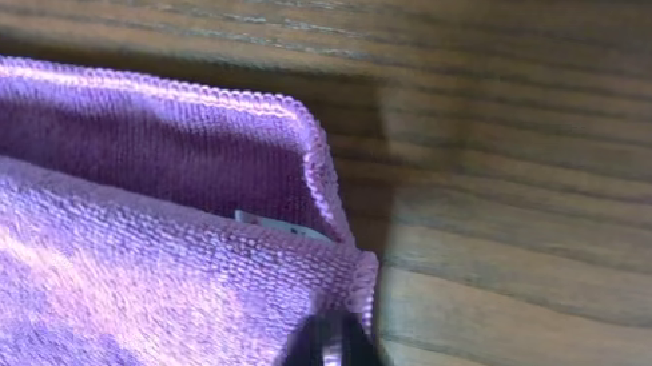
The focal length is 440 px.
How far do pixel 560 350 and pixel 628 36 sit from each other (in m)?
0.089

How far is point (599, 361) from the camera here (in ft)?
0.417

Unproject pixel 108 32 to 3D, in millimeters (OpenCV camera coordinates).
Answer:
(-62, -43, 123)

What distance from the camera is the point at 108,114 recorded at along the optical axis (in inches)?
5.02

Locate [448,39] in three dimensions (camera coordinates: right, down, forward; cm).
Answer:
(3.1, -3.6, 10.9)

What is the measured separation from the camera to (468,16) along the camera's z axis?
107 mm

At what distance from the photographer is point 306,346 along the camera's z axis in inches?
2.99

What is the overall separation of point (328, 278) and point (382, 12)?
0.068 metres

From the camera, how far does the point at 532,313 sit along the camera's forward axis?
0.414ft

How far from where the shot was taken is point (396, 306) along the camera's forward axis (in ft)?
0.434

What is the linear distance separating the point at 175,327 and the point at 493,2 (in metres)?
0.124

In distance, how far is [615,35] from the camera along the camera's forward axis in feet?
0.339

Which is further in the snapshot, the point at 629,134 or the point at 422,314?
the point at 422,314

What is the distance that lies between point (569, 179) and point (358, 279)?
0.062 metres

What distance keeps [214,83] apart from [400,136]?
2.12 inches

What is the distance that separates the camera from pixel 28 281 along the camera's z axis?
138mm

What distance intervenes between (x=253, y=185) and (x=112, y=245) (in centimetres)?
4.3

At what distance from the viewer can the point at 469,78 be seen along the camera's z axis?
0.111 metres

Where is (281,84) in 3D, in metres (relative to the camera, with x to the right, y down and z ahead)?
(-0.012, -0.027, 0.119)
